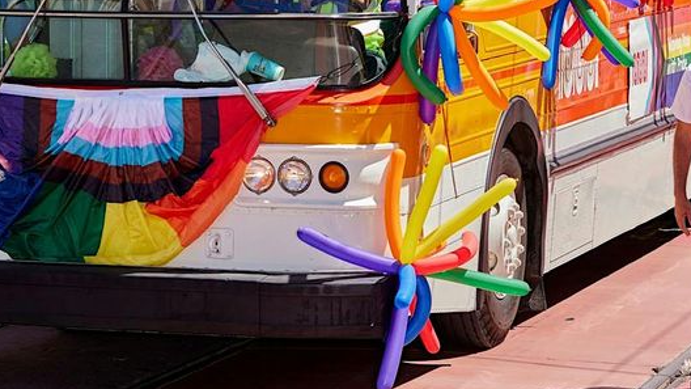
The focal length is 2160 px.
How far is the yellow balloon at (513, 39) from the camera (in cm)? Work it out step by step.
Endpoints: (471, 23), (545, 60)
True span ≈ 34.0 cm
Span in the image = √((545 − 471)² + (60 − 23)²) = 83 px
Distance = focal length × true span ÷ span in the image = 2160 × 34.0 ÷ 83 = 884.8 cm
